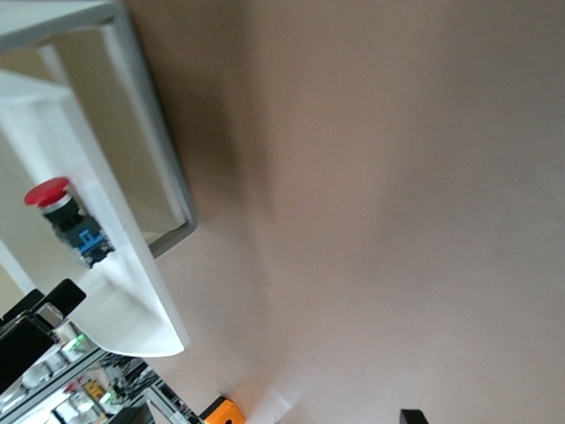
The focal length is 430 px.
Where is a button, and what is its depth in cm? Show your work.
Pixel: (64, 216)
Edge pixels: (40, 185), (107, 255)
Apparent size = √((107 − 40)² + (255 − 185)²) = 97 px
Physical size ≈ 7.9 cm
Depth = focal length × physical size ÷ apparent size = 430 × 7.9 ÷ 97 = 35.0 cm
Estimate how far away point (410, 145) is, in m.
0.298
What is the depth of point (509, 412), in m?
0.389
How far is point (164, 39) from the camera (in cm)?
41.4
